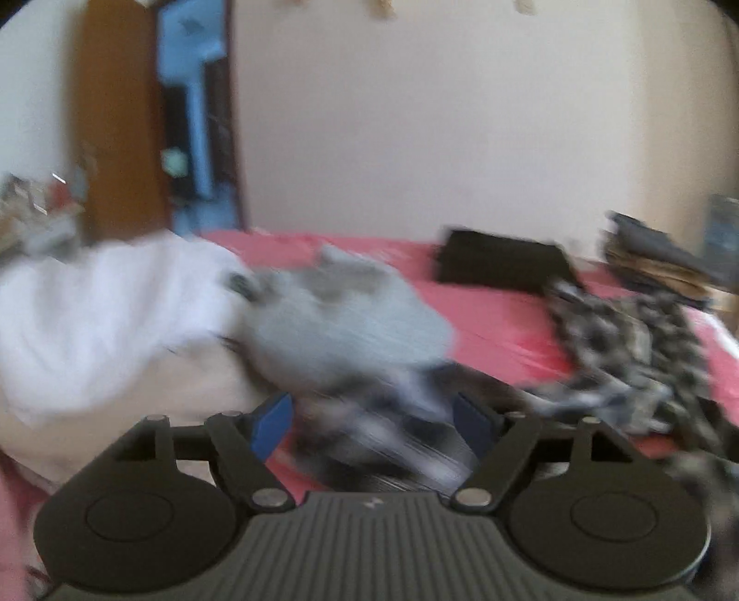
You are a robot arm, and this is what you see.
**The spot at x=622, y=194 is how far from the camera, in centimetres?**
116.8 centimetres.

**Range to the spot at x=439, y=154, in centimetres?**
140.7 centimetres.

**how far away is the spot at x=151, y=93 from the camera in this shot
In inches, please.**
57.7 inches.

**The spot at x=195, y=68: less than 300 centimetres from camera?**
Yes.

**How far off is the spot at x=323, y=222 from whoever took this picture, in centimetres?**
175.8 centimetres.

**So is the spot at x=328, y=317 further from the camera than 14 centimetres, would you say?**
Yes.

